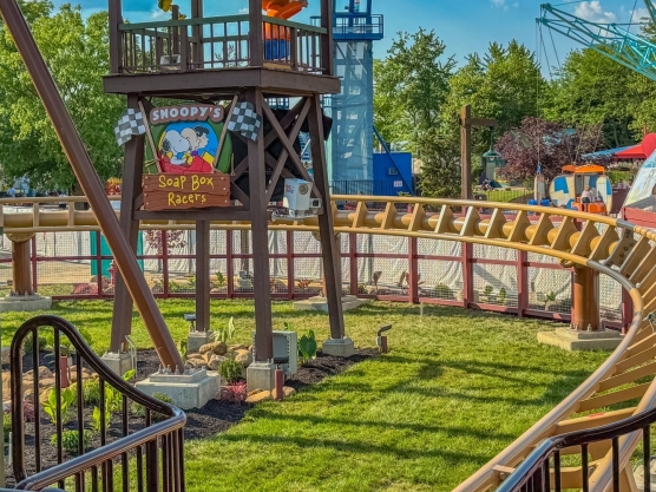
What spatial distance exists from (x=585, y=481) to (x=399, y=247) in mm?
19203

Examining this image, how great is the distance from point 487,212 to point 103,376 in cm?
3205

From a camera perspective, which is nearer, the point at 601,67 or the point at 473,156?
the point at 473,156

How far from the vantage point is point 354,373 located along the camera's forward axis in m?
15.0

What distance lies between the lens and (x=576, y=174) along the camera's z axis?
145ft

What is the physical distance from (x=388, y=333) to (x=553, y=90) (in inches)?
2429

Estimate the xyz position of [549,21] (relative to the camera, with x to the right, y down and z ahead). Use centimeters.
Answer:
(1023, -1037, 4863)

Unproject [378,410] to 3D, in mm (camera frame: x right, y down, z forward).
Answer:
(602, 1971, 12782)

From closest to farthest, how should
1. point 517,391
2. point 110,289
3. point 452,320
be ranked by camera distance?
point 517,391 < point 452,320 < point 110,289

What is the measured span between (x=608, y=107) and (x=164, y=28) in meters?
56.6

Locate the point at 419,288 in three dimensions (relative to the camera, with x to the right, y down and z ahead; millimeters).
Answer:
(1880, 871, 21785)

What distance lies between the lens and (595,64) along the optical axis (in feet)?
239

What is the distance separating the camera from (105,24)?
149 ft

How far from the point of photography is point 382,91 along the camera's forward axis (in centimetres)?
7293

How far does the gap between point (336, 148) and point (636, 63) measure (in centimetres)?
1495

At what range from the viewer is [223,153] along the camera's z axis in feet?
48.8

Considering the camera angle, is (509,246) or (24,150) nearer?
(509,246)

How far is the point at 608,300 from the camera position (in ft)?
61.0

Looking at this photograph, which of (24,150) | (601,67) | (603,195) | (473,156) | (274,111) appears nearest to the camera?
(274,111)

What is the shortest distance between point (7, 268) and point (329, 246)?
1280 centimetres

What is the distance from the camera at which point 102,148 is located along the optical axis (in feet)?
148

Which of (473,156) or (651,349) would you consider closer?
(651,349)

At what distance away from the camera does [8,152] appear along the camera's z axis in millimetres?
45824
